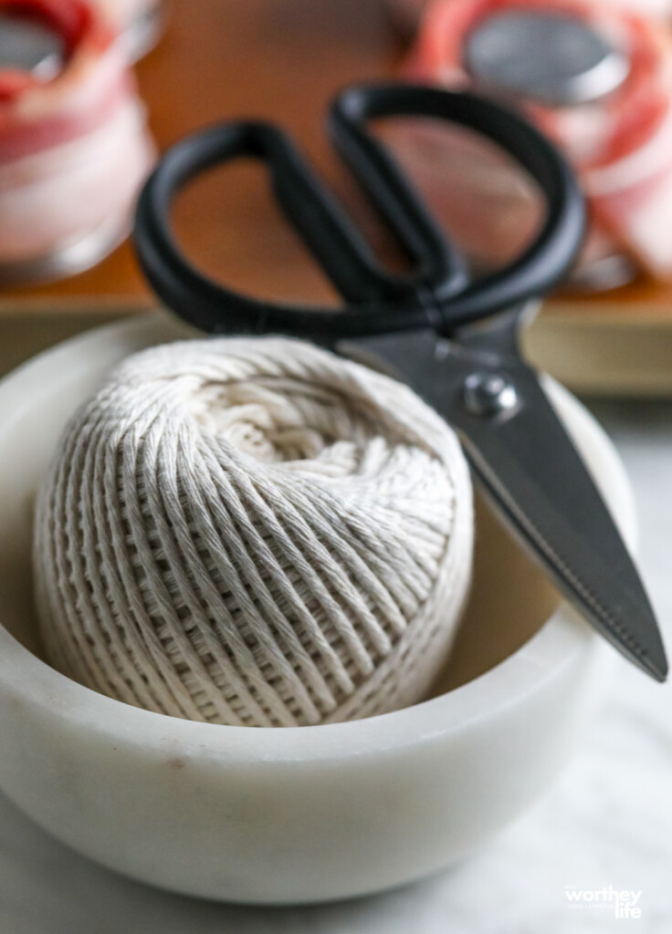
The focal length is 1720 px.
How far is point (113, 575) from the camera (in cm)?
27.8
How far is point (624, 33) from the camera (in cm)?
42.6
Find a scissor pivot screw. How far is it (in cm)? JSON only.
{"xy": [488, 394], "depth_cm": 31.5}
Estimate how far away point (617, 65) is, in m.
0.410
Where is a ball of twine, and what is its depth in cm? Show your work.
Pixel: (255, 536)
Edge pixels: (38, 529), (468, 544)
Apparent size = sqrt((468 - 38)^2 + (544 - 529)^2) = 430 px
Actual size: about 7.0 cm
Depth = focal length * actual size / apparent size = 1720 * 7.0 / 430 = 28.0 cm
